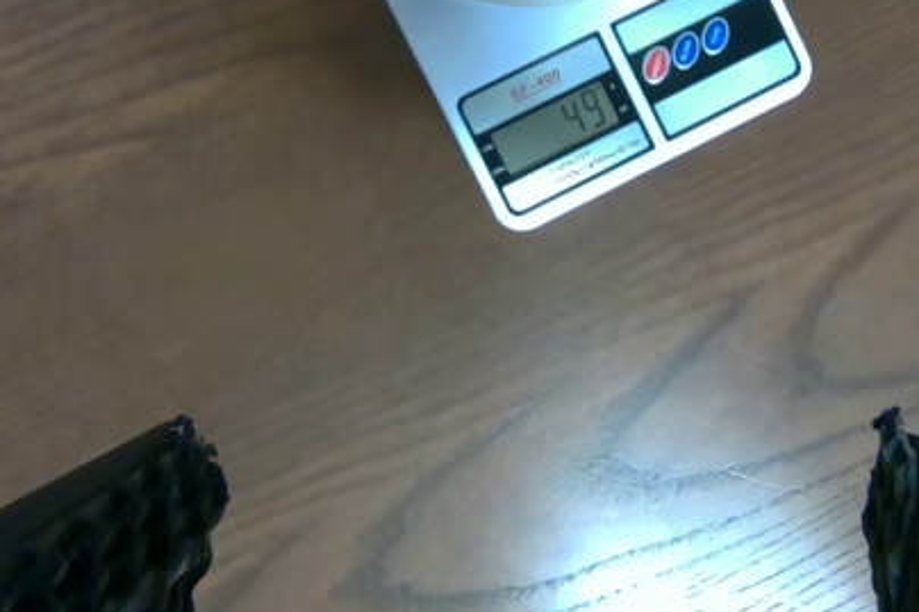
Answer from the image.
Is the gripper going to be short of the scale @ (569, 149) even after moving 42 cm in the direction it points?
no
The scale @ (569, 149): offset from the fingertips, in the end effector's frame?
0.8 cm to the right, 4.0 cm down, 22.3 cm forward
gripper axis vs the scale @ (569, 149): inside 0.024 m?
no
